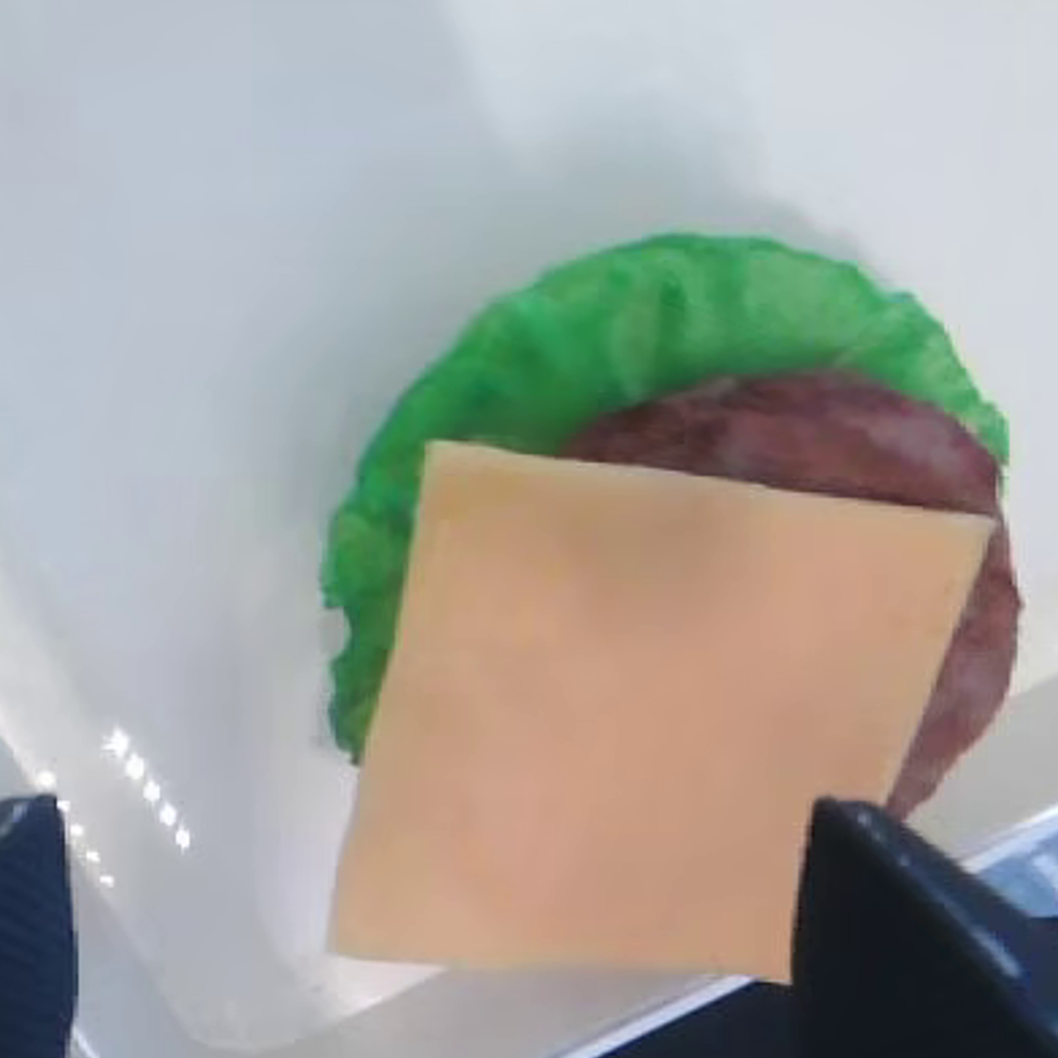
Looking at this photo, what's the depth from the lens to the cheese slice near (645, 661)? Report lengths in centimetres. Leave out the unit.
18
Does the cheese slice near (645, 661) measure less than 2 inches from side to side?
no
